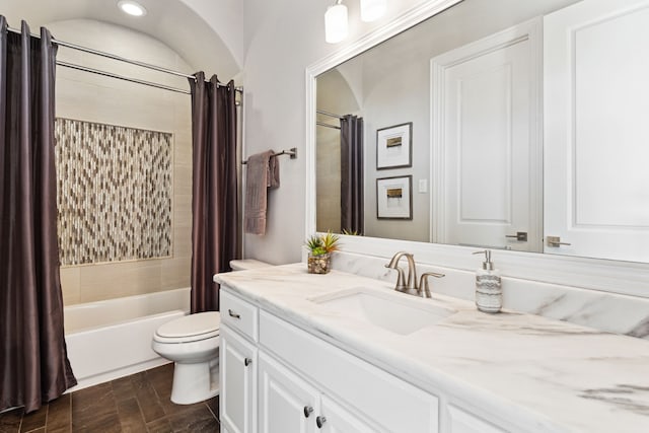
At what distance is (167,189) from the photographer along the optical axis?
9.47 ft

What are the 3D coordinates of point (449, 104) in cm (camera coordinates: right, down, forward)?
(47, -42, 119)

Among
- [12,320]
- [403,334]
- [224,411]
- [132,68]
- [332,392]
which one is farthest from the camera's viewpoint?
[132,68]

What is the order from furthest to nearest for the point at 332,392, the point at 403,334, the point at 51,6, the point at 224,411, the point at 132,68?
the point at 132,68 → the point at 51,6 → the point at 224,411 → the point at 403,334 → the point at 332,392

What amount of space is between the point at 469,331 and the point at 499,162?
1.91 ft

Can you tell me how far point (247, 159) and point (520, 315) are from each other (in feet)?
6.66

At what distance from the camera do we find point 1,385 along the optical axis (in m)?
1.69

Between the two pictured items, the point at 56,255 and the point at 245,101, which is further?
the point at 245,101

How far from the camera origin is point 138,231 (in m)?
2.75

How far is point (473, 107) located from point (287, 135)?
121cm

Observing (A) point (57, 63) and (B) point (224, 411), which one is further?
(A) point (57, 63)

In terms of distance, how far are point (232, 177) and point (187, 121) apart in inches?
38.7

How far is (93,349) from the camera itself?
6.48ft

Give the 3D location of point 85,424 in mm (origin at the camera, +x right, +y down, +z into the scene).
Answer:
(-1209, 1053, 1617)

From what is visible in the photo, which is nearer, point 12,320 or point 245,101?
point 12,320

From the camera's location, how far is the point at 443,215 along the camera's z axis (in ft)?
3.98

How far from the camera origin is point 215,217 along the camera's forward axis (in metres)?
2.31

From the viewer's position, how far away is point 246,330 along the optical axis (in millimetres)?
1239

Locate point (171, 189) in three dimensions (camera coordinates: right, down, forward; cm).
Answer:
(-139, -25, 290)

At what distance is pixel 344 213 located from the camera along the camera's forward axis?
5.37 feet

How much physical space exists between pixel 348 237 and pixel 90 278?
220 centimetres

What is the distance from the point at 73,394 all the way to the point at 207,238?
1173mm

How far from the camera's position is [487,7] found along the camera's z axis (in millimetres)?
1077
